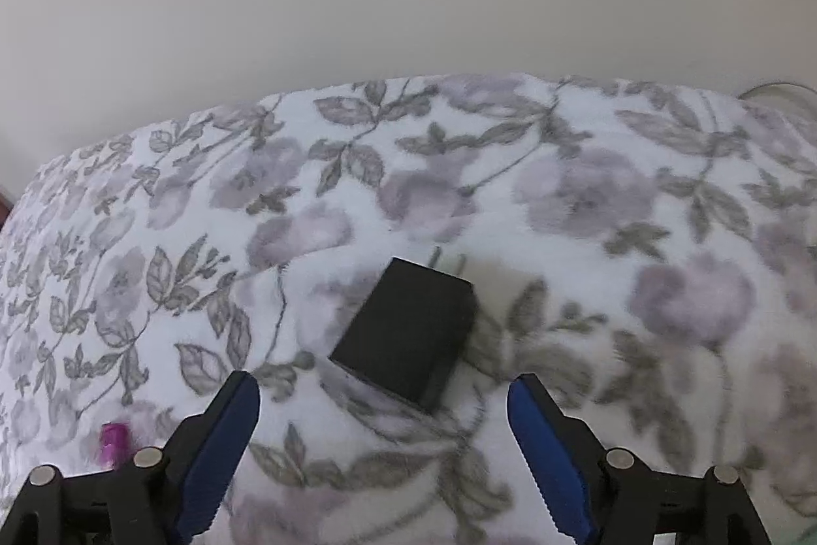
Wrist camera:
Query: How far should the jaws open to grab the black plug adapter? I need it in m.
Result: 0.046 metres
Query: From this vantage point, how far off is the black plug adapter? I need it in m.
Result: 0.152 metres
